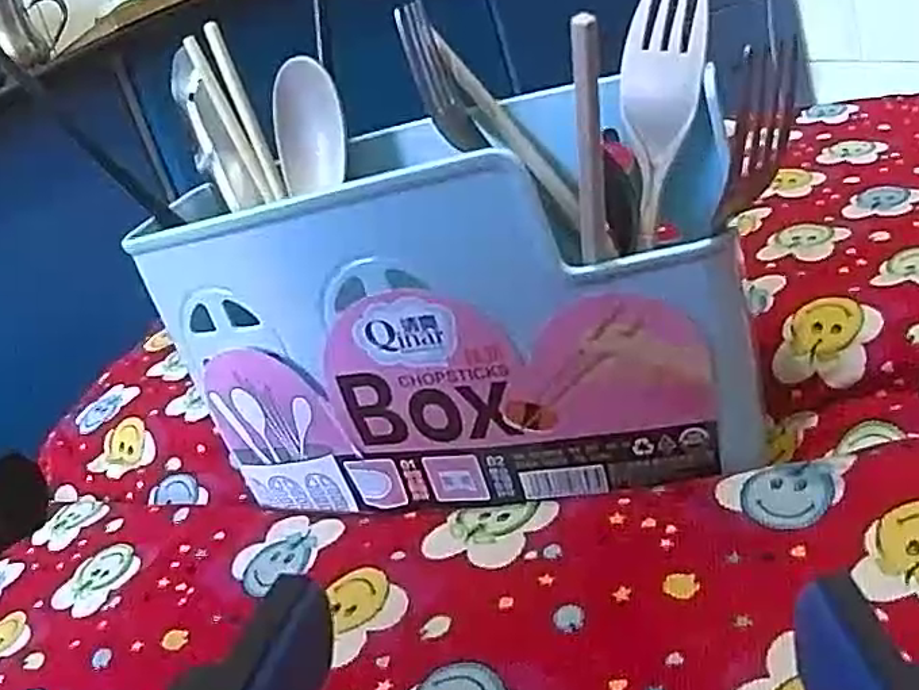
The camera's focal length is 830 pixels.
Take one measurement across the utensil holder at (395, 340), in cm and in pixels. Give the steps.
Physical span ≈ 12.7 cm
Edges: (411, 124), (471, 506)
Apparent span = √((471 − 411)² + (506 − 124)²) = 387 px
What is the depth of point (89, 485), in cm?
35.5
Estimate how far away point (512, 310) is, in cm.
22.1
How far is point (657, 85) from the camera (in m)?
0.238
